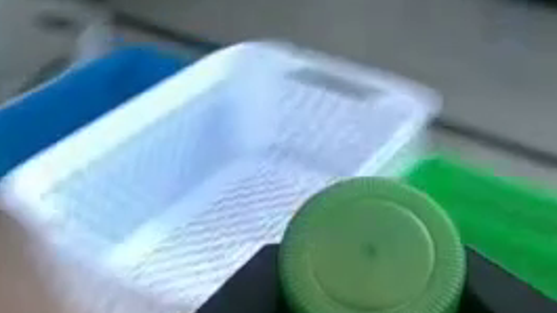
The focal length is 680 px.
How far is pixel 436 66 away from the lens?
2369 millimetres

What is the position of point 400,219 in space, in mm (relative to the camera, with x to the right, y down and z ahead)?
(15, 8, 84)

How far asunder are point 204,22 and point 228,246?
2436 mm

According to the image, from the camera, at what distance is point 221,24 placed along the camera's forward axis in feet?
9.031

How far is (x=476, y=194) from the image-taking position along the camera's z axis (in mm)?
372

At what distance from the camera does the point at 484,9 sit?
2736 millimetres

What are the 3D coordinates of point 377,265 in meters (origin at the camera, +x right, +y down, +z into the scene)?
(0.012, 0.013, 0.081)

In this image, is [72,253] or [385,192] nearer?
[385,192]

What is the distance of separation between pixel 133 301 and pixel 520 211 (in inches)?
8.03

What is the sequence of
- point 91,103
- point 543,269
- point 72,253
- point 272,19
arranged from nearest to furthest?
point 72,253
point 543,269
point 91,103
point 272,19

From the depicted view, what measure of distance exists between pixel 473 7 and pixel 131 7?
4.726 ft

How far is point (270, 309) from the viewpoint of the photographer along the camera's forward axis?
0.081 m

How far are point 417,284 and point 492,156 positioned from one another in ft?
6.332

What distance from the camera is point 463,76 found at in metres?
2.302

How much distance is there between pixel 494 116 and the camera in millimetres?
2083

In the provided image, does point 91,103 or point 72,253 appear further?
point 91,103

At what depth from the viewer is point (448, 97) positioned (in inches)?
86.33

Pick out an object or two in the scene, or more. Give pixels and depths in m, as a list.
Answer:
- small green bottle (373,297): 0.079 m
